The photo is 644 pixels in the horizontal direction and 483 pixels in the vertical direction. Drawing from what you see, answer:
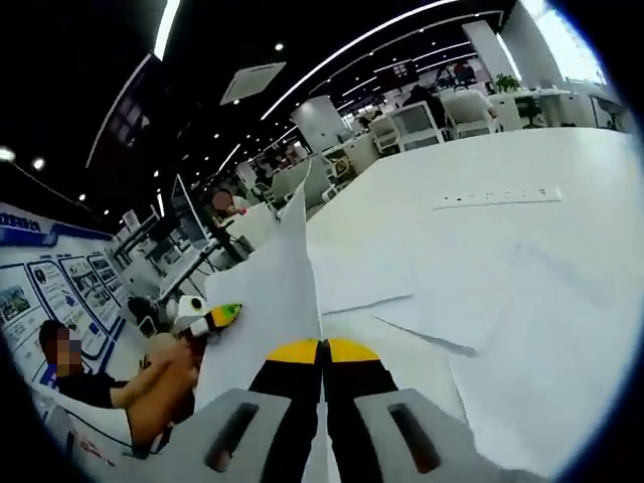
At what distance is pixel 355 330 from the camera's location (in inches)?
10.14

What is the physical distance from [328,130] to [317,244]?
18.616 feet

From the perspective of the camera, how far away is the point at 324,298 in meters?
0.346

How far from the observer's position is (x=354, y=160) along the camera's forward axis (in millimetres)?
3473

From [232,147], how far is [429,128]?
5053 mm

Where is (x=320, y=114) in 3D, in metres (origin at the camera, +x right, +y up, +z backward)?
(-0.051, 3.624, -5.105)

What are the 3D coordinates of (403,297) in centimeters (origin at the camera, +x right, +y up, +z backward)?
(10.7, -7.1, -26.1)

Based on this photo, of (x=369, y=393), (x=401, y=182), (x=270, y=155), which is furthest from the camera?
(x=270, y=155)

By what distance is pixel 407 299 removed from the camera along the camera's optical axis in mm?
254

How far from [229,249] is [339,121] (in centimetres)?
578.5

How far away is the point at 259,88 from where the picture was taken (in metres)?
2.772

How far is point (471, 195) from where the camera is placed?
1.156 feet

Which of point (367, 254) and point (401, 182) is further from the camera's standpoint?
point (401, 182)

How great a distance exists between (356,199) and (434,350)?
0.560m

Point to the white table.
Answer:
(522, 201)

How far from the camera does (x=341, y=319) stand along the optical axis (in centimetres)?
28.7

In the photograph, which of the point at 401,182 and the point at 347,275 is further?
the point at 401,182

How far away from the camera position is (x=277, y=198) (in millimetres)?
3030
